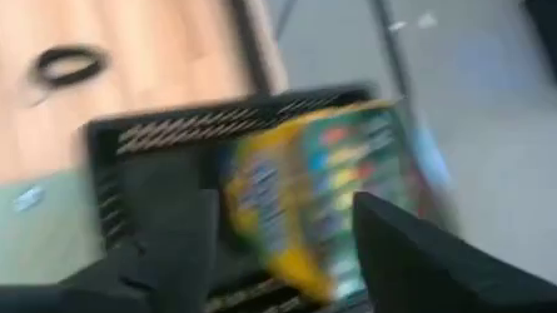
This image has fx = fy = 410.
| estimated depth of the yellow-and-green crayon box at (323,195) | 158 millimetres |
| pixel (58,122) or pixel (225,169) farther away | pixel (58,122) |
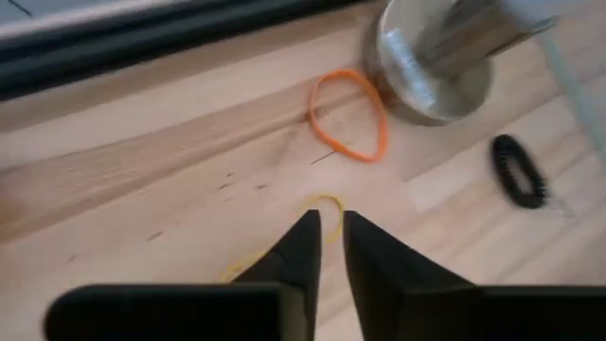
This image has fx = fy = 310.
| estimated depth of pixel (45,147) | 153 millimetres |
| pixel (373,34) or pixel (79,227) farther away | pixel (373,34) |
